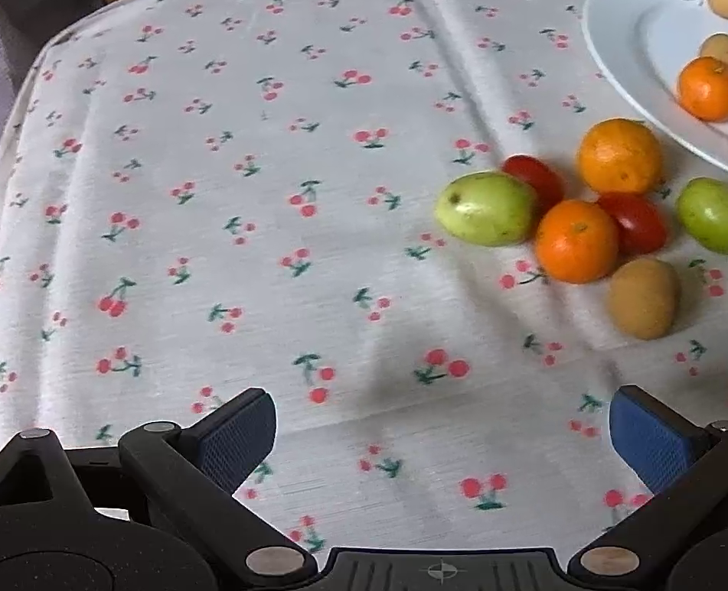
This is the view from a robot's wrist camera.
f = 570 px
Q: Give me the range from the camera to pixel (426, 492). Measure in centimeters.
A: It's about 16.8 cm away.
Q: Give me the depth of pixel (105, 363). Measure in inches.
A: It's about 7.9 in away.
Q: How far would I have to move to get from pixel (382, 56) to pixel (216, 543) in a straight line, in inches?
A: ~10.2 in
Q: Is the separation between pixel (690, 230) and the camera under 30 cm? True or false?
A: true
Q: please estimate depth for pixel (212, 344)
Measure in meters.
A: 0.202 m from the camera.
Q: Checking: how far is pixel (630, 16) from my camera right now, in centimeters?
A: It's about 26.5 cm away.
